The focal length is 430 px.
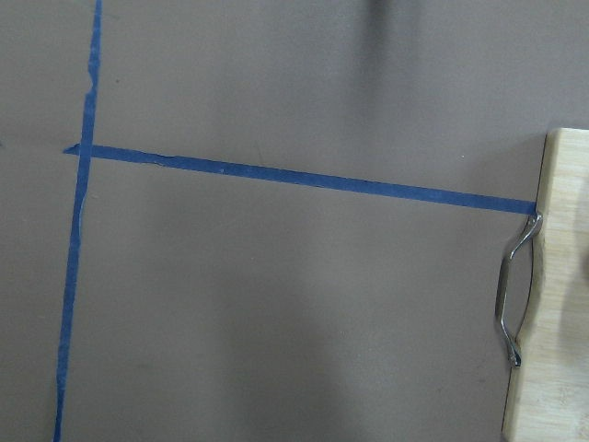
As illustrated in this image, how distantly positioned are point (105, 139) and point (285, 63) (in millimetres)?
157

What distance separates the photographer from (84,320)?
353 millimetres

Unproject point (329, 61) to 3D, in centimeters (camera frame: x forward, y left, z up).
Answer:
(32.7, -2.6, 12.2)

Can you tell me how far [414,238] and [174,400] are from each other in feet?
0.772

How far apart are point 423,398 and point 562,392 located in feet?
0.328

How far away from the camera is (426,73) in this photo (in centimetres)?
32.2

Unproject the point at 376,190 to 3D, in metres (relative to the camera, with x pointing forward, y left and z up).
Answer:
(0.330, -0.063, 0.023)

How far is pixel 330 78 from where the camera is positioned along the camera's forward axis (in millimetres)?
327

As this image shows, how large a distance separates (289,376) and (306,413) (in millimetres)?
34

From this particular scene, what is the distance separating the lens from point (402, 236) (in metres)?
0.330

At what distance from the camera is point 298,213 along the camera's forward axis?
0.335 m

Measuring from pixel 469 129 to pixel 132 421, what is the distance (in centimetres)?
35.9

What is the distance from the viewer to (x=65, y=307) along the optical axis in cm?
35.3

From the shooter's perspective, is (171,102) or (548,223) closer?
(548,223)

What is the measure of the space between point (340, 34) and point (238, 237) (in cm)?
17.5

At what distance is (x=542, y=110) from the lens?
0.317 metres

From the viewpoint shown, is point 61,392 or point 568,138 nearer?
point 568,138

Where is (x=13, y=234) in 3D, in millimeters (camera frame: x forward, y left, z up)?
(354, 235, -12)

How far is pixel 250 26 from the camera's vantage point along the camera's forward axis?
33.0 centimetres

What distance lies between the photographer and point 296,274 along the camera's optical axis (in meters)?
0.338
